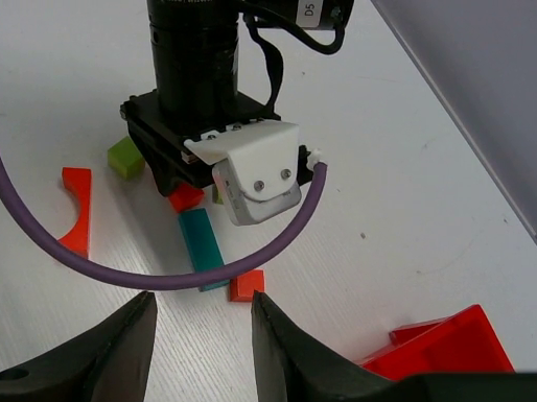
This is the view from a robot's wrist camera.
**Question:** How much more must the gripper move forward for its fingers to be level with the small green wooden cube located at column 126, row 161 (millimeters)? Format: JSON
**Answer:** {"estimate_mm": 218}

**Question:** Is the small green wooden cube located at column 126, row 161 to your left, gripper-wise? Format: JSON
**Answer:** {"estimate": true}

